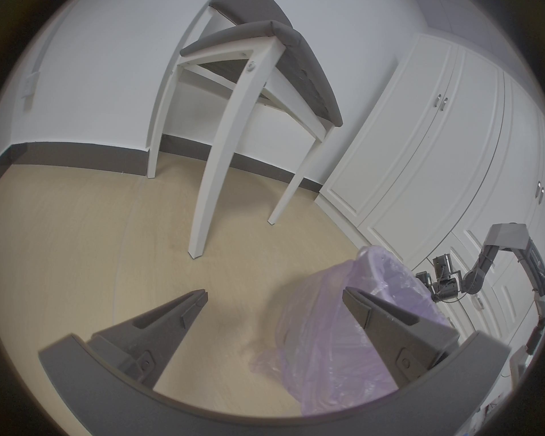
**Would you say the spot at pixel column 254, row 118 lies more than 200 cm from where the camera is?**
No

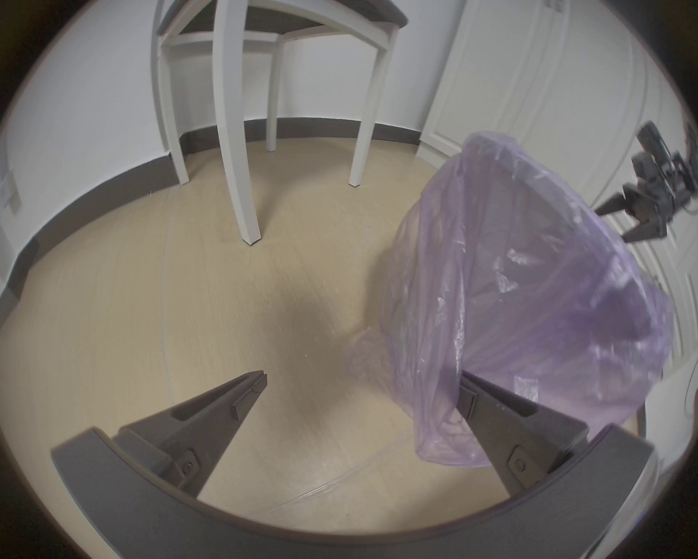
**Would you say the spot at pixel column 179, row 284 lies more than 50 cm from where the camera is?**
No

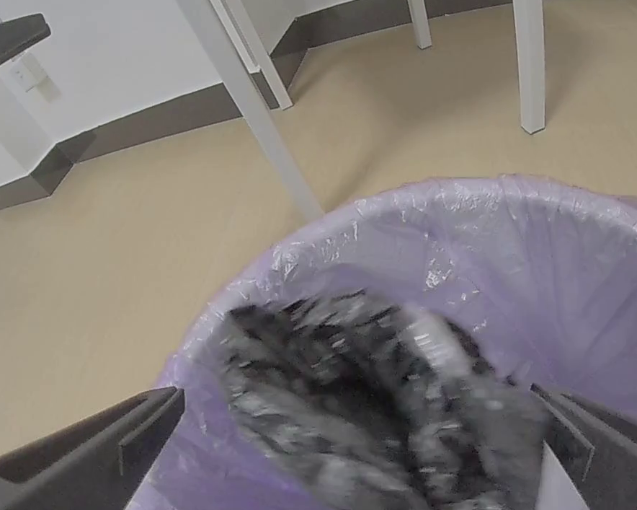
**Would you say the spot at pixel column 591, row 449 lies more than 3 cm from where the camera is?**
Yes

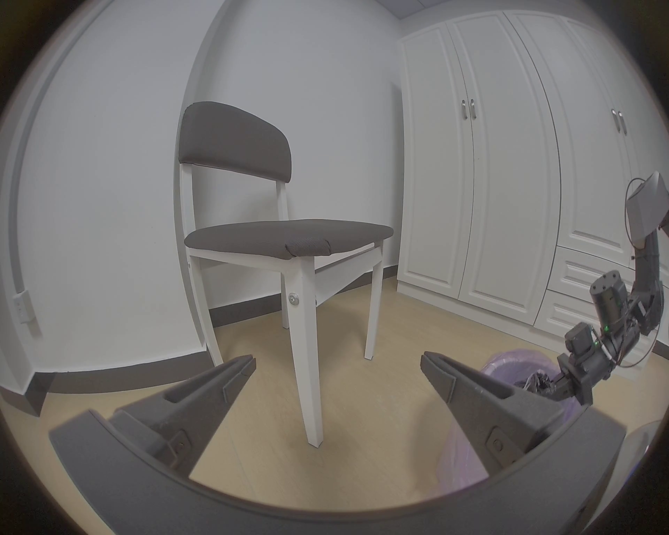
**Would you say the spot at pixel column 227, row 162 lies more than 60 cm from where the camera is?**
No

